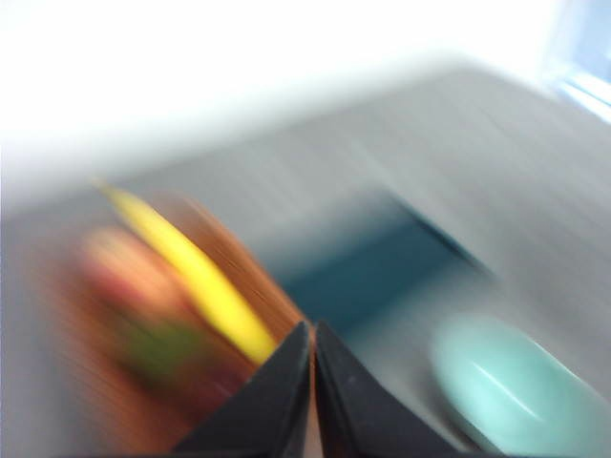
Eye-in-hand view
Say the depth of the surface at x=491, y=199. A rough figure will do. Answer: 71cm
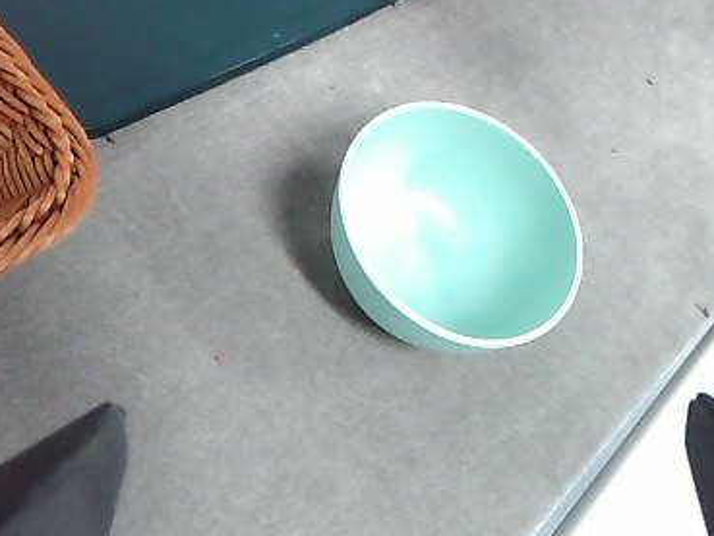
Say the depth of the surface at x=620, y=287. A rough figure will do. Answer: 48cm
